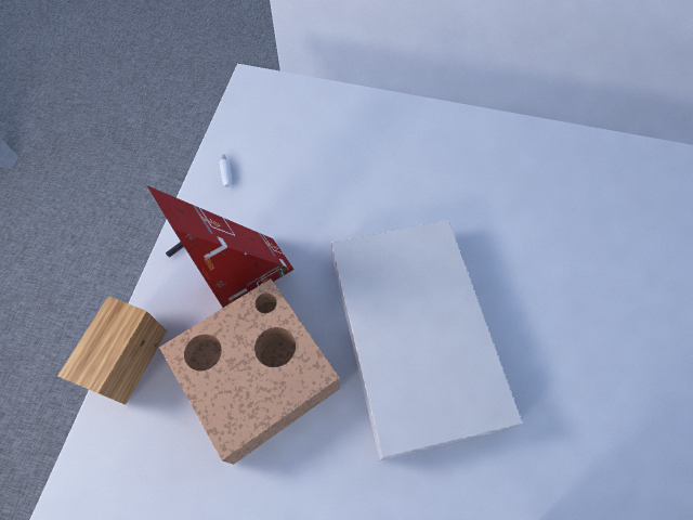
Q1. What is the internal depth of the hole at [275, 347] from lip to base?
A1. around 1.6in

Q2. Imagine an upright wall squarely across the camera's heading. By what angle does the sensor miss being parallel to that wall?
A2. around 64 degrees

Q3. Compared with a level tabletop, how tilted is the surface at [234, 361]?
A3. around 0 degrees

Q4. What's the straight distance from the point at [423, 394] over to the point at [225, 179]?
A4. around 13.4in

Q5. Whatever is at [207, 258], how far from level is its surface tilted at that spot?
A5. around 90 degrees

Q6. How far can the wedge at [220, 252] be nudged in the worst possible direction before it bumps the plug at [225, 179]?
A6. around 3.5in

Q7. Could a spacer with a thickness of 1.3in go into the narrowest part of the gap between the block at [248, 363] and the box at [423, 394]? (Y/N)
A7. N

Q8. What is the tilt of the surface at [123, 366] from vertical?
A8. around 0 degrees

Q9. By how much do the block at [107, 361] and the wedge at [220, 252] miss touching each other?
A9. around 2.4in

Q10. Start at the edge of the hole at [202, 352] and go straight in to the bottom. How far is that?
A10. around 1.0in

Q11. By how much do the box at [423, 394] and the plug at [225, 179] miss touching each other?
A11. around 6.1in

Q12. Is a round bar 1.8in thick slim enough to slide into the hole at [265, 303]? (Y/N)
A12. N

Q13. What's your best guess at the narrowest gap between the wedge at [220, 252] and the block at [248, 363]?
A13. around 0.7in

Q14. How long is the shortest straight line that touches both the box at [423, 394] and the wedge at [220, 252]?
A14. around 1.8in

